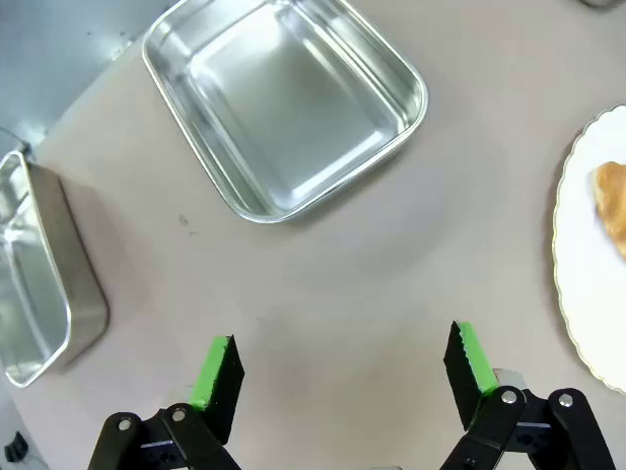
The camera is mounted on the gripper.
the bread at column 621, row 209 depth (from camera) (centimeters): 17.9
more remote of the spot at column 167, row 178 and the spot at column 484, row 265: spot at column 167, row 178
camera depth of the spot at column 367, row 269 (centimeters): 23.4
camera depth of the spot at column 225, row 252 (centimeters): 25.2
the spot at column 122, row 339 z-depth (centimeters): 26.2
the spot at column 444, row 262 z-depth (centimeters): 22.6
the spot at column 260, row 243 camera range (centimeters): 24.8
